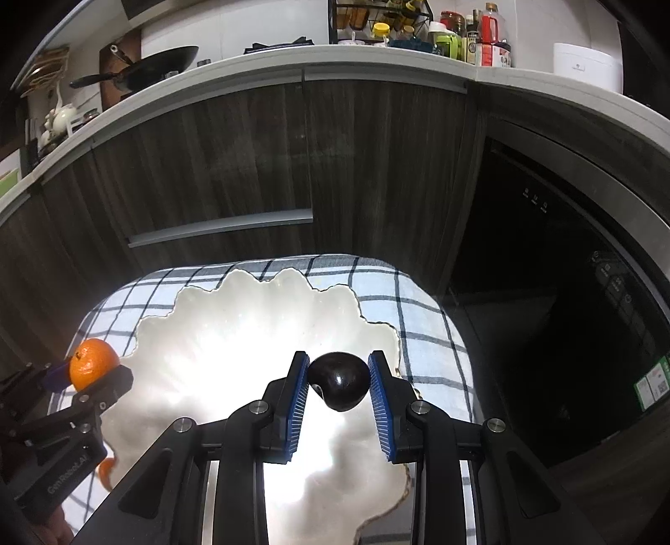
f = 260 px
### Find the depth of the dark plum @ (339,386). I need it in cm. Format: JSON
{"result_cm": 10.4}

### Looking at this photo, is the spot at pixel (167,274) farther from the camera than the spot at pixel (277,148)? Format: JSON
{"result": false}

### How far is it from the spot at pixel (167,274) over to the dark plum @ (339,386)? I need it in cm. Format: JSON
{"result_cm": 40.3}

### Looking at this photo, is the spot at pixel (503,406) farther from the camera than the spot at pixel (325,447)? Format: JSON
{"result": true}

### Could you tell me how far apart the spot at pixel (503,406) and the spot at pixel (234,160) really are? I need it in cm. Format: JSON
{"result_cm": 85.3}

